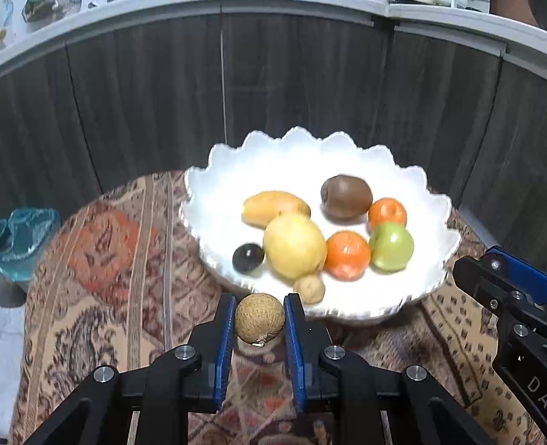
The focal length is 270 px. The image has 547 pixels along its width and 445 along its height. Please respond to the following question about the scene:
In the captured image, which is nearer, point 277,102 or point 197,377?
point 197,377

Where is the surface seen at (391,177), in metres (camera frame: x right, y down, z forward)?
(0.155, -0.059, 0.331)

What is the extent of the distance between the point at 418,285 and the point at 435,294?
0.062 m

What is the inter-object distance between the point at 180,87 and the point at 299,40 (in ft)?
1.046

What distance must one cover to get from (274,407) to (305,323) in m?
0.119

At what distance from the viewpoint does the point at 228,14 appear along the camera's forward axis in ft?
1.614

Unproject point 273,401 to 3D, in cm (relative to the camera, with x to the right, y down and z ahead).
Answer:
(0.2, 13.1, 16.9)

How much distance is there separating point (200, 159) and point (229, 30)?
36.5cm

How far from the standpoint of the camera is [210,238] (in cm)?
24.0

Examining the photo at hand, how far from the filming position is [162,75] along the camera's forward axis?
1.823ft

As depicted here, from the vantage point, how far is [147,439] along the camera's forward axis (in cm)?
3.9

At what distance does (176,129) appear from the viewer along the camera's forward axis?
25.87 inches

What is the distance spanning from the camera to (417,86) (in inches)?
20.62

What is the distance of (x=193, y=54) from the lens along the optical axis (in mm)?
540

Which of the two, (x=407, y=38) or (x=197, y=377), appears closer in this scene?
(x=197, y=377)

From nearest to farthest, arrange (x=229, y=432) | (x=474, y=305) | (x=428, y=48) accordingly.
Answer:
1. (x=229, y=432)
2. (x=474, y=305)
3. (x=428, y=48)

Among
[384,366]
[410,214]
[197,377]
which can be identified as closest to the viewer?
[197,377]

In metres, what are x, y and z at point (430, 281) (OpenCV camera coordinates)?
(0.128, 0.046, 0.190)

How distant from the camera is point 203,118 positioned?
65.5 cm

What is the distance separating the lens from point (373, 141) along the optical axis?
77.6 centimetres

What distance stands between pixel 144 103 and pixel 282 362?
662mm

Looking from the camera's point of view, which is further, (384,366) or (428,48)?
(428,48)

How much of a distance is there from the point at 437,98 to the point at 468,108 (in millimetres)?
97
